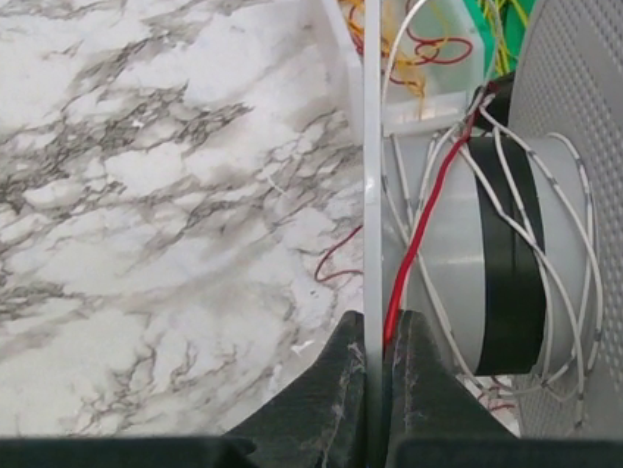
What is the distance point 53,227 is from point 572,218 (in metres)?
0.422

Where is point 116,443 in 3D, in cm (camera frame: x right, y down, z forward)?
(-1.0, 1.1, 3.6)

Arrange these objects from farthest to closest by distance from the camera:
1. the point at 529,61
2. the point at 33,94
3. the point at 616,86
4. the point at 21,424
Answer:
the point at 33,94 → the point at 21,424 → the point at 529,61 → the point at 616,86

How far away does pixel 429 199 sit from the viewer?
0.172 m

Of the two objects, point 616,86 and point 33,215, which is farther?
point 33,215

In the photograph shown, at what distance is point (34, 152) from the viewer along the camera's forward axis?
52.2 cm

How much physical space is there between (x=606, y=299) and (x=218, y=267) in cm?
37.9

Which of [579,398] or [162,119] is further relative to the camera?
[162,119]

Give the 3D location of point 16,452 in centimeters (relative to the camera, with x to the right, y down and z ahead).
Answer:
(-1.5, 1.2, 3.6)

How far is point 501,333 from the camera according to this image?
0.173 m

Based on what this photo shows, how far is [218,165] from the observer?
1.754 feet

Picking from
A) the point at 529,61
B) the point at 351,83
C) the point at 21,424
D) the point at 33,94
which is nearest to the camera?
the point at 529,61

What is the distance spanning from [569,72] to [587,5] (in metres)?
0.020

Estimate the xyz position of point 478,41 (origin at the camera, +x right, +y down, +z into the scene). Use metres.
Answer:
(0.140, -0.160, 0.518)

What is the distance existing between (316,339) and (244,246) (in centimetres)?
9.2

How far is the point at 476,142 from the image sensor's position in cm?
18.7

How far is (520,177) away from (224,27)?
18.28 inches

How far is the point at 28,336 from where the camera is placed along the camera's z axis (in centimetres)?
46.8

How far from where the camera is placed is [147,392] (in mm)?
461

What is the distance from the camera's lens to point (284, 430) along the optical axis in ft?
0.266

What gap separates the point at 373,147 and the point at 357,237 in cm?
40.0

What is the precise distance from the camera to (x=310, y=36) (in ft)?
1.958

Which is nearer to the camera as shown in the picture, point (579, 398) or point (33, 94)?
point (579, 398)
